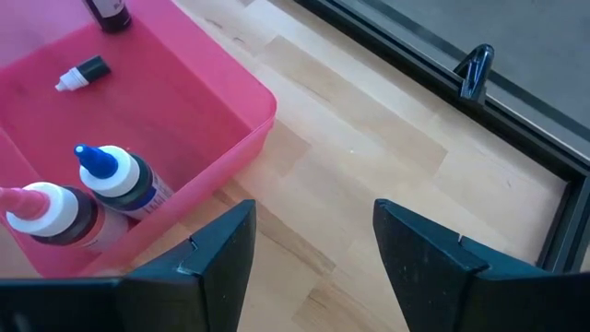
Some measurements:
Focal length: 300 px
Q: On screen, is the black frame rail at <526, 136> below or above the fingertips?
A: Above.
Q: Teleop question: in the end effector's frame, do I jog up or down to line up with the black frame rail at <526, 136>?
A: Down.
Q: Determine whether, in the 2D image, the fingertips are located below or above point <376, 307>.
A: Above.
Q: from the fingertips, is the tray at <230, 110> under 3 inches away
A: No.
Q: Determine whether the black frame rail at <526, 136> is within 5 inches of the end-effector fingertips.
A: No.
